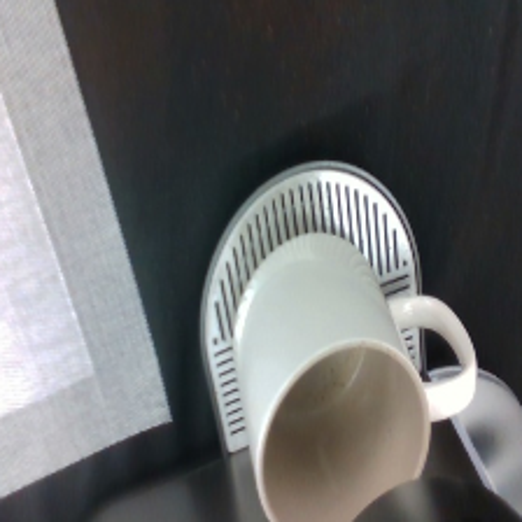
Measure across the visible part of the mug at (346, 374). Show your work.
Physical size: about 13.3 cm
Endpoints: (243, 391), (475, 353)
Size in the image = sqrt((475 - 243)^2 + (391 - 353)^2) = 235 px
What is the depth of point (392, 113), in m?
0.370
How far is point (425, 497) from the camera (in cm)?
21.0
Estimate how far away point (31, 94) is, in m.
0.331
